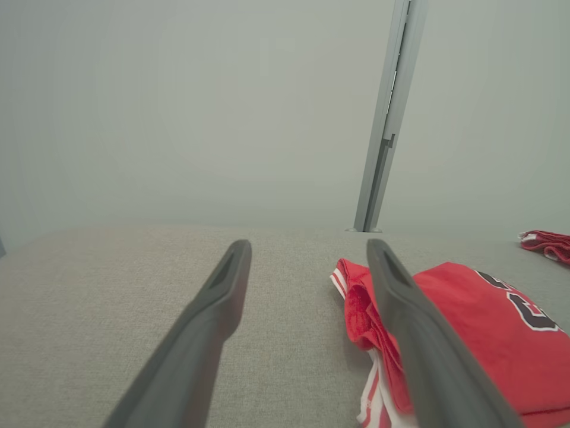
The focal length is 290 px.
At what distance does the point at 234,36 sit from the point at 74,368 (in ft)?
2.066

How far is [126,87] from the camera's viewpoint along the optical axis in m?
0.651

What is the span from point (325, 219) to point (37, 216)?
2.349ft

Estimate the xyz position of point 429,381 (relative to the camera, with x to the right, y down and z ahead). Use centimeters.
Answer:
(3.0, 3.5, 5.6)

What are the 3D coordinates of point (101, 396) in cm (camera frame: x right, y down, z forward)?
(-13.0, 13.0, 20.9)

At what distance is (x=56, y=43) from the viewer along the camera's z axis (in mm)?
613

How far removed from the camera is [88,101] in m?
0.658

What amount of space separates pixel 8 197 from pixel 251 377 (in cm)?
82.3

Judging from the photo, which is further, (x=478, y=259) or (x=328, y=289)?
(x=478, y=259)

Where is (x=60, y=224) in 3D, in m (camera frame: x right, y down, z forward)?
(-0.553, 0.026, 0.759)

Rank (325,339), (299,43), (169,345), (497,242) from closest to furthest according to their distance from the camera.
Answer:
(169,345), (325,339), (497,242), (299,43)

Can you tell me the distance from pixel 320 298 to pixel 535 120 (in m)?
0.798

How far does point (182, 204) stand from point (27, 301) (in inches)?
18.38

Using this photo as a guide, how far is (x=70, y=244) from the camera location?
41.2cm

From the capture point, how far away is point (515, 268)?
1.304 ft

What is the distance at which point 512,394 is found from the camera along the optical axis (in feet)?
0.614

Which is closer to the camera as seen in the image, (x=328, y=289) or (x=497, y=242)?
(x=328, y=289)

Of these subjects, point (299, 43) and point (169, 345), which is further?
point (299, 43)

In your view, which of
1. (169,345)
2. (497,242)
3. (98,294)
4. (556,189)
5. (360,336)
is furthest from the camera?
(556,189)

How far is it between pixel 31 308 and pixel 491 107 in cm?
93.2

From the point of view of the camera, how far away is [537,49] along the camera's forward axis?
62.9 centimetres

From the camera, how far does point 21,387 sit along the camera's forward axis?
21.3 cm

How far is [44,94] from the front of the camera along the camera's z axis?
2.127 feet
